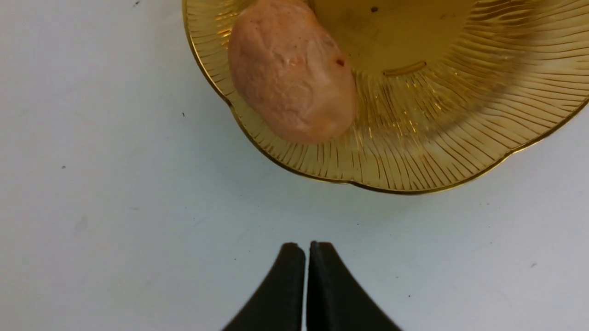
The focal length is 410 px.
[request] Camera-to-point at x=157, y=20 range? Use cm.
[reply] approx. 29.9 cm
[request] Which is further into the scene, the point at x=116, y=309 or the point at x=418, y=132?
[reply] the point at x=116, y=309
[request] Using depth, how far is the point at x=133, y=251 from the point at x=418, y=132? Use cm.
[reply] approx. 24.1 cm
[request] For the point at x=411, y=251 and the point at x=483, y=119, whose distance to the camera is larger?
[reply] the point at x=411, y=251
[request] What distance separates the point at x=424, y=33 from the camera? Use cm.
[reply] approx. 26.7 cm
[request] If I'm looking through this camera, how far away is the point at x=133, y=251? Use cm.
[reply] approx. 34.0 cm
